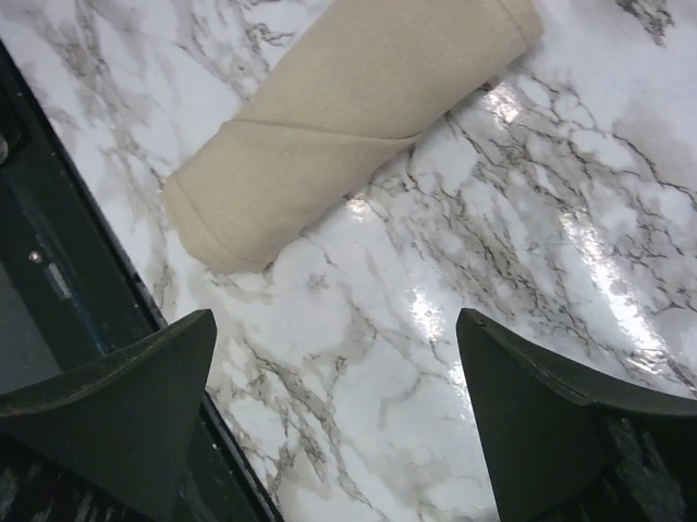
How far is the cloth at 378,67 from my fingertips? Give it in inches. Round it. 6 in
